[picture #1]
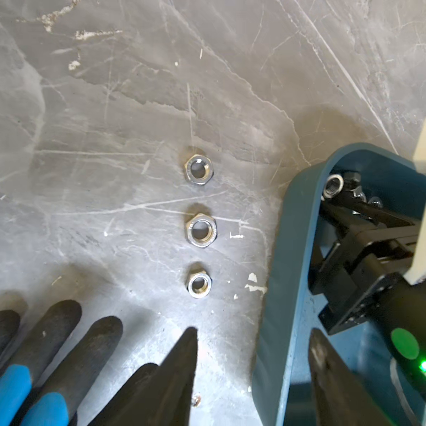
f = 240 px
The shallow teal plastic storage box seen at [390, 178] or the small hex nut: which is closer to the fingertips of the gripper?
small hex nut

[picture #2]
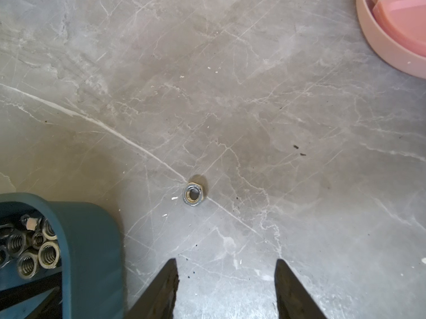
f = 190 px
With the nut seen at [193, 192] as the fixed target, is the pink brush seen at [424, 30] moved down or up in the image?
down

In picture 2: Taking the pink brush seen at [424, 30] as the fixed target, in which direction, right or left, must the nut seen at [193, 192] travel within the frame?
right

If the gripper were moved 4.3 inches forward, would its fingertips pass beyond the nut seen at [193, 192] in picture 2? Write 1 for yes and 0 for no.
1

